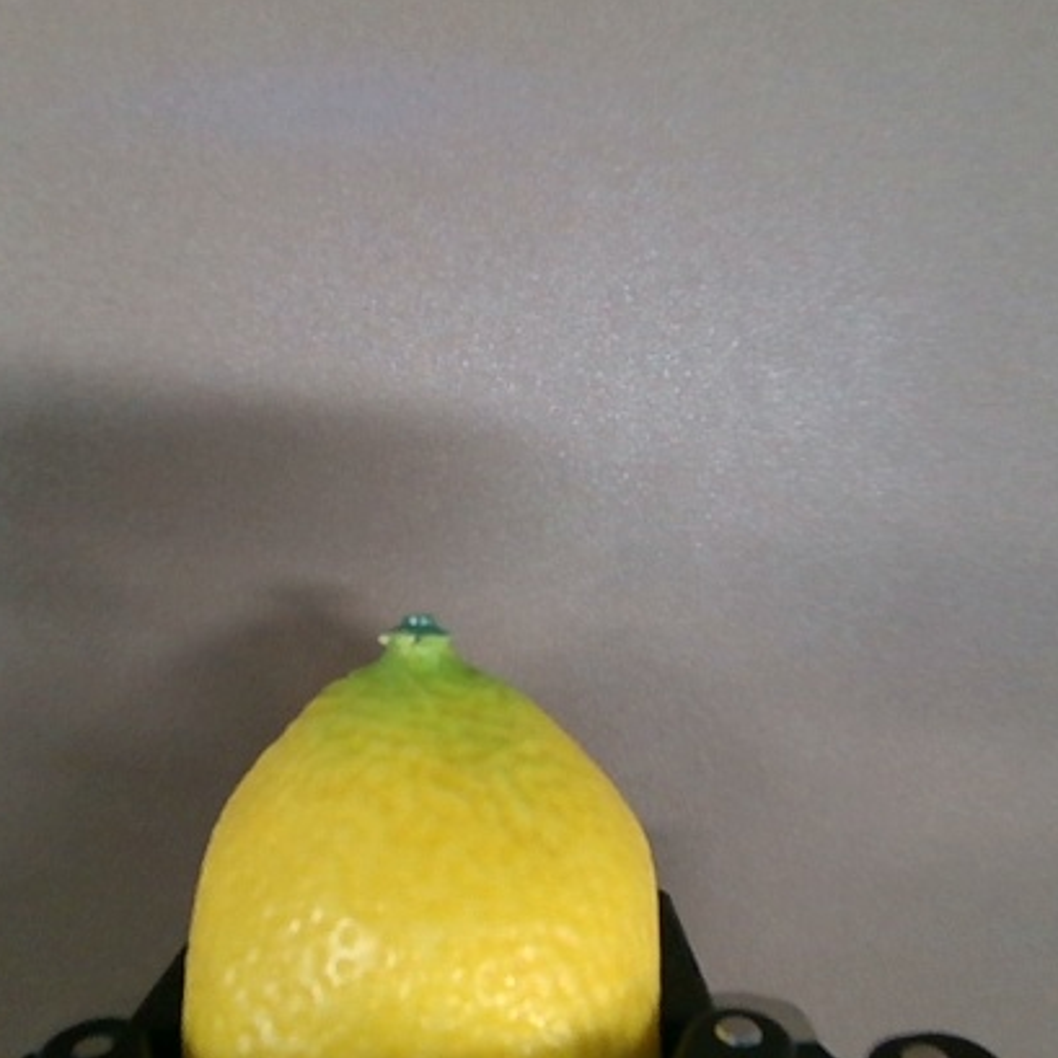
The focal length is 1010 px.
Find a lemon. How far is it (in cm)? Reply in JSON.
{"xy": [420, 979], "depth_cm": 9.8}
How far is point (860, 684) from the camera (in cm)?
17.5
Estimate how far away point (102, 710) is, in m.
0.16
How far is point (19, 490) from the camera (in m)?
0.16
